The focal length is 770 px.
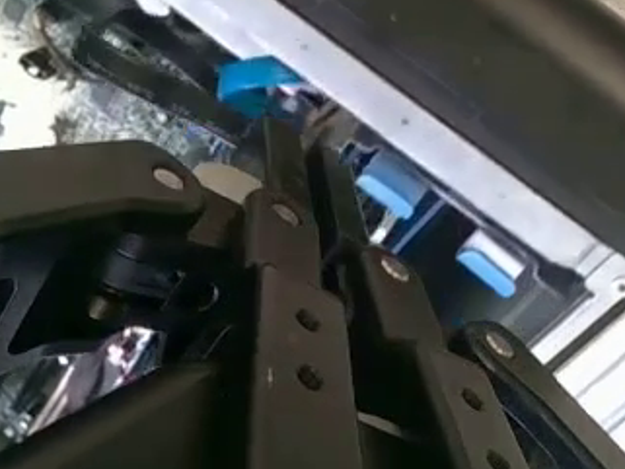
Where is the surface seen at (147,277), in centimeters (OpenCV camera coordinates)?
(-2.4, 0.6, 11.0)

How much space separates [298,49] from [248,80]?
2.2 centimetres

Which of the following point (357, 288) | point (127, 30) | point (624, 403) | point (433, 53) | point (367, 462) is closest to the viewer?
point (367, 462)

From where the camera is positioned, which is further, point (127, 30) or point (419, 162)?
point (127, 30)

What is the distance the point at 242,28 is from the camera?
17.5cm

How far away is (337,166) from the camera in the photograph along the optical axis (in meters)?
0.154

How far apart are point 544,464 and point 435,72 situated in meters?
0.088

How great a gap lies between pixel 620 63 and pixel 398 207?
6.0cm

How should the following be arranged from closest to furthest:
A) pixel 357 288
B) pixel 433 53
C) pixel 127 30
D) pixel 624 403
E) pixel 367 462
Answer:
pixel 367 462 < pixel 357 288 < pixel 433 53 < pixel 127 30 < pixel 624 403

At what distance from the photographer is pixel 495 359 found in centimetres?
11.6

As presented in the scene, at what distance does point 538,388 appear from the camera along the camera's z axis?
0.113 m

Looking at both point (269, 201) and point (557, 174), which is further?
point (557, 174)

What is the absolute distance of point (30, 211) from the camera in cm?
8.9

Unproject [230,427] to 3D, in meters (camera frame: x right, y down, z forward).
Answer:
(-0.008, 0.019, 0.079)

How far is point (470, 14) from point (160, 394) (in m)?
0.111

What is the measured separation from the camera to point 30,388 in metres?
0.460

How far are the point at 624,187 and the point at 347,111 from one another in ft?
0.209

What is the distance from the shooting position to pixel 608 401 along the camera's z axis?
1.290 feet

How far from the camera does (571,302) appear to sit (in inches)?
7.52

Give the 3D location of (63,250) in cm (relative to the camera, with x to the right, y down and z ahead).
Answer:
(-3.2, 0.2, 9.8)

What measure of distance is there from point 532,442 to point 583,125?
0.080 meters

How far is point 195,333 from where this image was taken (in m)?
0.110

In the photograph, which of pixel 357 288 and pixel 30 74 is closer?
pixel 357 288
